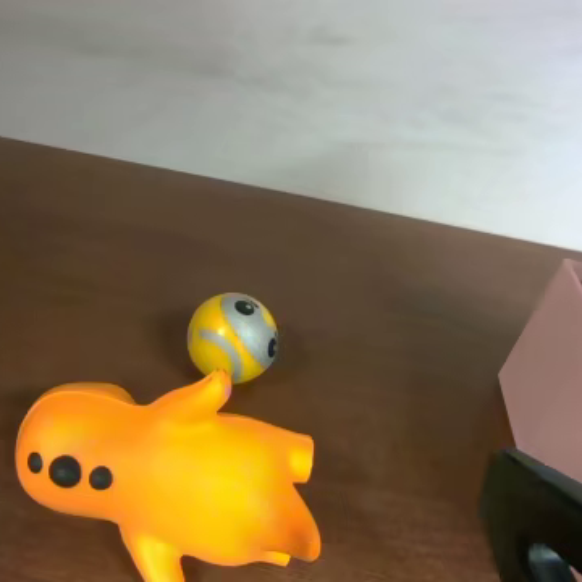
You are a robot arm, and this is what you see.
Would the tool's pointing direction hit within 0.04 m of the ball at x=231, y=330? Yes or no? no
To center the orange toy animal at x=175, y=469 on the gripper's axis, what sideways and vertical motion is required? left: 2.5 cm; down: 8.7 cm
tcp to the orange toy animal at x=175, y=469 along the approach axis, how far approx. 9.0 cm
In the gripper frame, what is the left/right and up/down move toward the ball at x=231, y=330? left: 0.3 cm; down: 8.3 cm
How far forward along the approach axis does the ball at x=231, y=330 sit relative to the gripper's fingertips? approx. 19.5 cm
